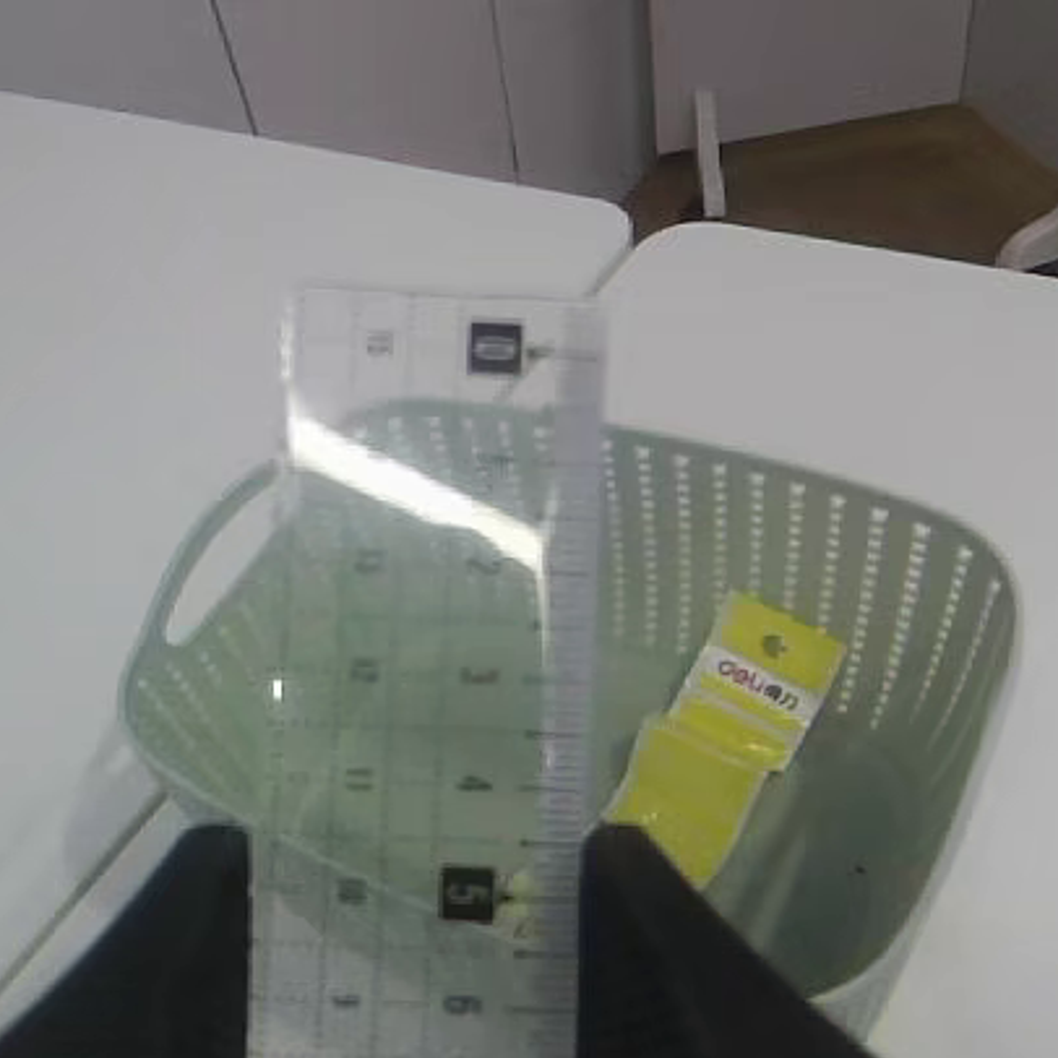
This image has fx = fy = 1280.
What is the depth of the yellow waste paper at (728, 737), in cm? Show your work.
Physical span ≈ 3.7 cm
Endpoints: (674, 703), (780, 770)
Span in the image = √((780 − 674)² + (770 − 703)²) = 125 px
Distance from the camera = focal length × physical span / span in the image = 1280 × 3.7 / 125 = 37.9 cm
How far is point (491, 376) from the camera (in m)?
0.115
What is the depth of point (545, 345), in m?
0.115
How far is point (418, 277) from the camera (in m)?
0.603
